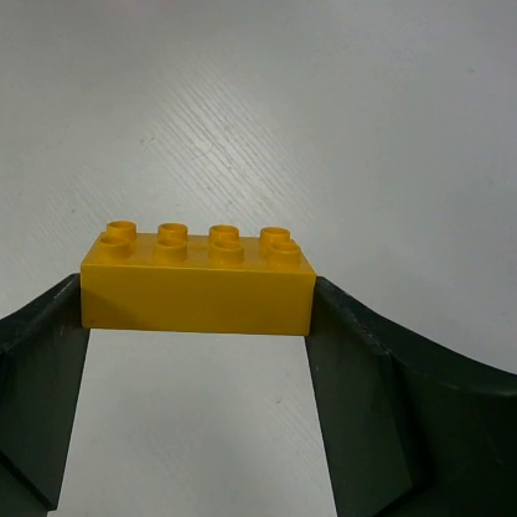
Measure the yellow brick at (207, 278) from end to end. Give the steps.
Real size: about 6.2 cm
Endpoints: (80, 274), (313, 282)
Size in pixels = sqrt((313 - 80)^2 + (282 - 274)^2) = 233 px
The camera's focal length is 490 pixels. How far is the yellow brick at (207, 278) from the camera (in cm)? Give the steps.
Distance = focal length * real size / size in pixels = 490 * 6.2 / 233 = 13.0 cm
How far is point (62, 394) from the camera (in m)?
0.116
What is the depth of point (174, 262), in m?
0.134
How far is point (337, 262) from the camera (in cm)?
32.1
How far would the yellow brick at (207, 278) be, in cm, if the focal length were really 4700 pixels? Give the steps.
Distance = focal length * real size / size in pixels = 4700 * 6.2 / 233 = 125.1 cm
